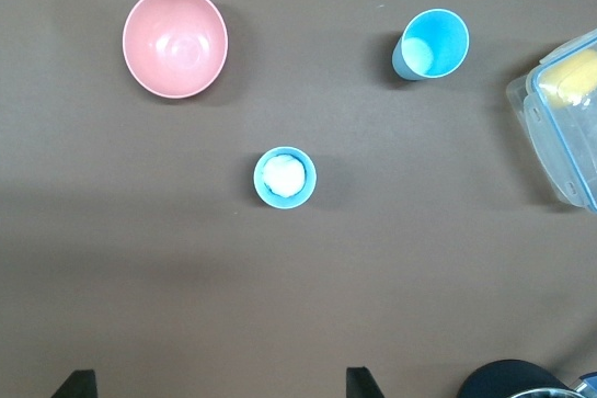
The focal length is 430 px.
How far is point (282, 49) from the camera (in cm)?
57.3
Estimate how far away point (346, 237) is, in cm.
61.0
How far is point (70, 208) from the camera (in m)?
0.63
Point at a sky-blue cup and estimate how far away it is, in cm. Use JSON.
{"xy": [435, 42], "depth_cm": 54.1}
